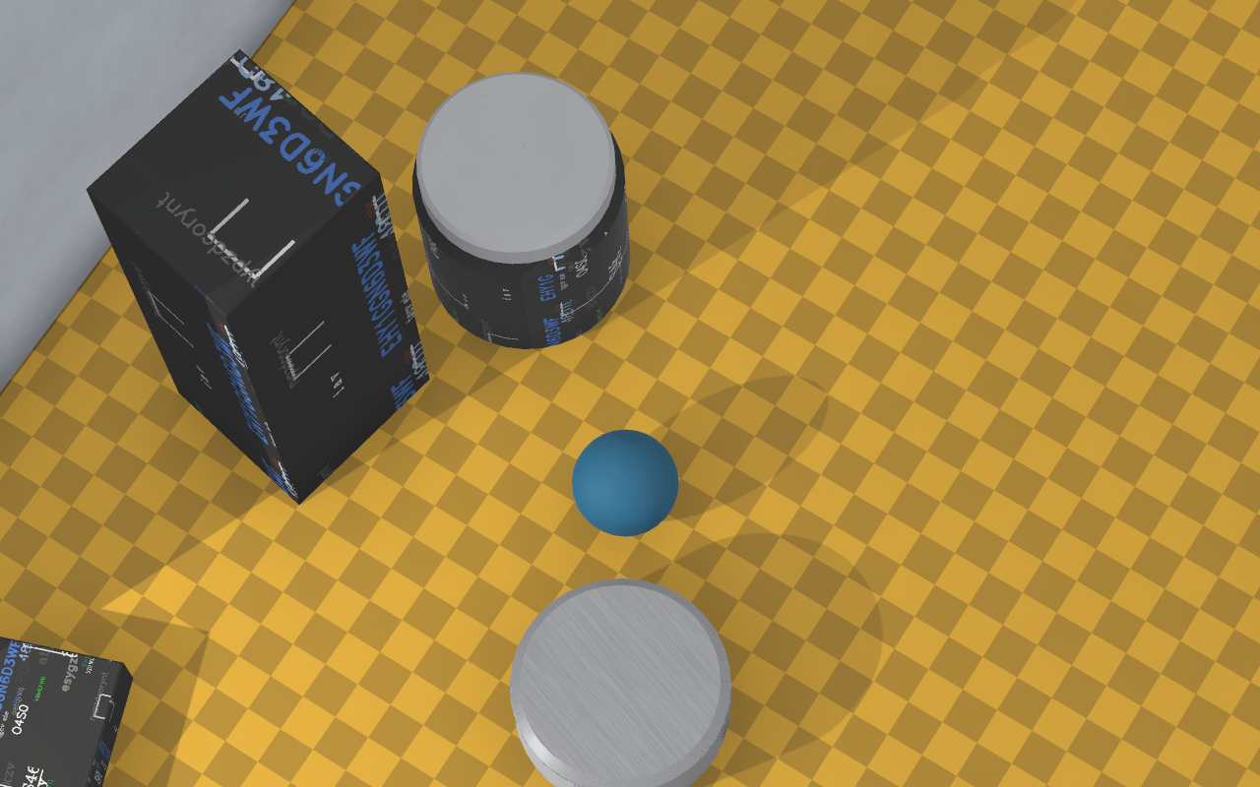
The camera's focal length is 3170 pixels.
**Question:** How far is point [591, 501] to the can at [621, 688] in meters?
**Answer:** 0.08 meters

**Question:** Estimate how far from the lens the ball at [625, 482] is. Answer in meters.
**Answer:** 1.24 meters

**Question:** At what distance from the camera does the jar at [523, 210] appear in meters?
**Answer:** 1.21 meters

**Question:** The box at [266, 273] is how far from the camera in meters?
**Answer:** 1.10 meters

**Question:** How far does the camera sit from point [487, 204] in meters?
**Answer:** 1.21 meters

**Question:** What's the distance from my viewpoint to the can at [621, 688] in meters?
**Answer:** 1.21 meters

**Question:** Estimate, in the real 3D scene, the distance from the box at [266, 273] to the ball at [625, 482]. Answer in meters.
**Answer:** 0.20 meters

